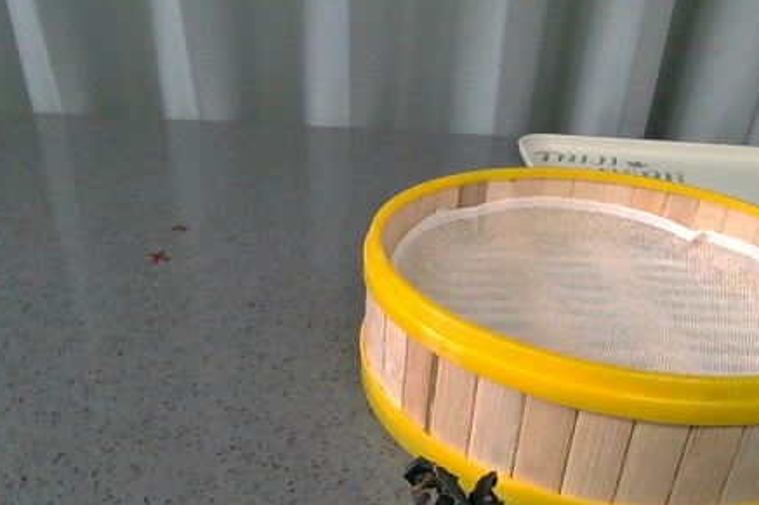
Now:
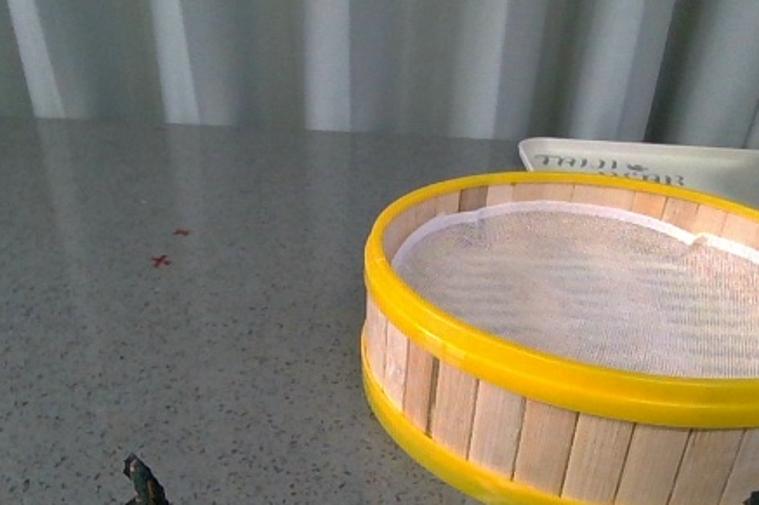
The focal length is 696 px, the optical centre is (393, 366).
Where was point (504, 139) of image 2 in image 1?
[504, 136]
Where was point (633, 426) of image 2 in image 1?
[632, 423]
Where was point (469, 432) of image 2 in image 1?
[468, 429]
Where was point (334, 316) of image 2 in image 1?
[333, 313]
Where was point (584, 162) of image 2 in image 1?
[584, 158]
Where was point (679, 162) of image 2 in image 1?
[680, 158]
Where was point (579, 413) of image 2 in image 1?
[578, 410]
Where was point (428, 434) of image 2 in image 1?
[427, 431]
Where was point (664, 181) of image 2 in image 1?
[664, 177]
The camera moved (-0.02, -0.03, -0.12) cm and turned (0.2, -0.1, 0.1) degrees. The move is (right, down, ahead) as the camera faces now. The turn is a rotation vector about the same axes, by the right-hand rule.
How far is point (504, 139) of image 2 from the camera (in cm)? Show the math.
In image 1: (504, 136)
Lens distortion: small
Corrected for the turn = (504, 136) rotated by (-0.2, 0.1, -0.1) degrees = (505, 138)
Shift in x = 505 - 504 = 1 px, too small to triangulate
Depth by eye ~ 73.6 cm
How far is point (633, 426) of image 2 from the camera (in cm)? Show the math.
In image 1: (632, 423)
Lens distortion: small
Corrected for the turn = (632, 423) rotated by (-0.2, 0.1, -0.1) degrees = (634, 425)
Shift in x = 634 - 633 = 1 px, too small to triangulate
Depth by eye ~ 21.9 cm
